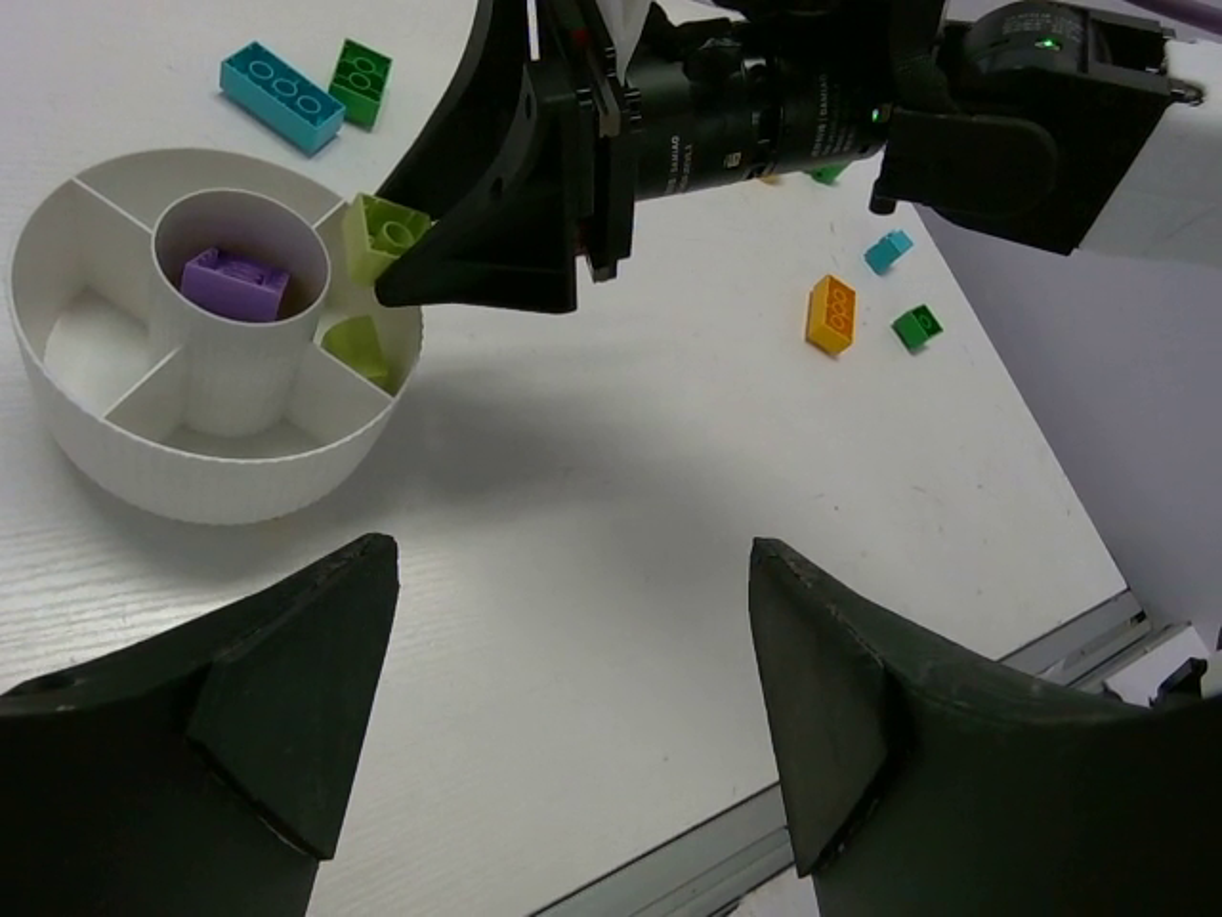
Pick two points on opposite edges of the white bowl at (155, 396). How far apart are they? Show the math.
Actual span ≈ 15.7 cm
Edges: (93, 166), (321, 496)
Apparent span = √((321 - 93)² + (496 - 166)²) = 401 px
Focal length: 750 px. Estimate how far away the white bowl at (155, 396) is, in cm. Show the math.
Distance = focal length × actual span / apparent span = 750 × 15.7 / 401 = 29.4 cm
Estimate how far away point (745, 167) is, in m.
0.279
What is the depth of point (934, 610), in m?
0.556
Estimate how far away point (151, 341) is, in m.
0.292
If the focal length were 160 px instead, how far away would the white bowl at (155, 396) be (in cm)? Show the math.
Distance = focal length × actual span / apparent span = 160 × 15.7 / 401 = 6.3 cm
